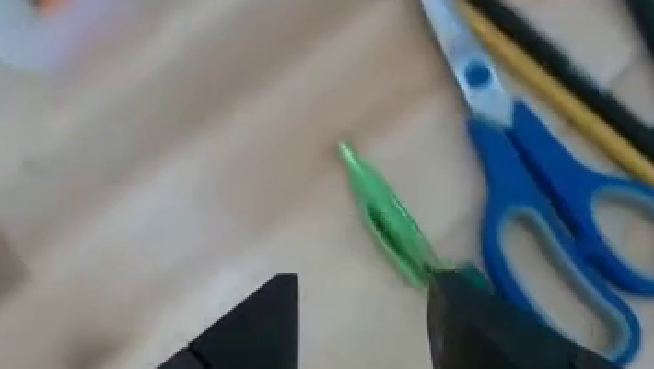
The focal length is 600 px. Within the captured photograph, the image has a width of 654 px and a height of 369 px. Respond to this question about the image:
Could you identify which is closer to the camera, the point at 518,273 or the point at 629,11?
the point at 518,273

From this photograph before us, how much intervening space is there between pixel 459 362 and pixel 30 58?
0.22 meters

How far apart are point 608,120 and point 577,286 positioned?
2.65 inches

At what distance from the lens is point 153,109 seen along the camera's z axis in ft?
0.77

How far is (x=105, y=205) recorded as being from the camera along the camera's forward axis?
22.3 cm

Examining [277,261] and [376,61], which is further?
[376,61]

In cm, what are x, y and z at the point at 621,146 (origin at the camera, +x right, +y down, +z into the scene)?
(11.4, -1.4, 23.3)

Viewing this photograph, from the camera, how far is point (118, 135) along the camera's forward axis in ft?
0.76

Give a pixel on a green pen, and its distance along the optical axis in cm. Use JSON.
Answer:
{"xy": [385, 214], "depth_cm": 22.1}

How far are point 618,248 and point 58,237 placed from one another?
0.21m

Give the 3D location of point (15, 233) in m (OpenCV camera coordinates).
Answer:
(-0.116, 0.018, 0.218)

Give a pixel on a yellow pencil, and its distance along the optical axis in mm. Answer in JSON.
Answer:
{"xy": [570, 107], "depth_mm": 238}

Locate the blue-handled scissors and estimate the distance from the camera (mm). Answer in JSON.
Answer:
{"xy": [540, 183], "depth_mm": 228}

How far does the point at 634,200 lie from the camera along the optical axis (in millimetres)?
226

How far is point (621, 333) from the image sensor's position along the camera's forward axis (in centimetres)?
21.3

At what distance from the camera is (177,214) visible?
22.3 centimetres

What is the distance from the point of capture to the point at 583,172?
226 mm

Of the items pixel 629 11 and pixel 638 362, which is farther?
pixel 629 11

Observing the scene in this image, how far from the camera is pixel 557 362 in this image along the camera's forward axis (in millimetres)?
70

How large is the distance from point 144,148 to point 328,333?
9.9 cm
